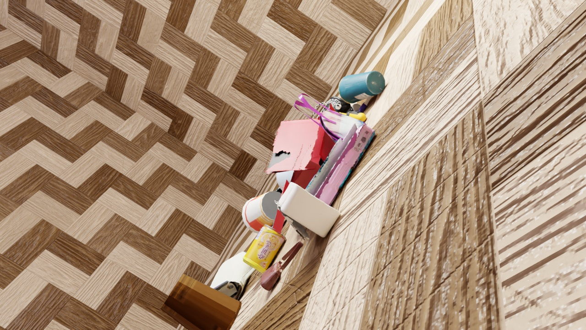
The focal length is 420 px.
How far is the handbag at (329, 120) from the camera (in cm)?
96.5
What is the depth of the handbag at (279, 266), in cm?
85.6
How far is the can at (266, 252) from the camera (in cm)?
104.3
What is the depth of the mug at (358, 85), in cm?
110.3
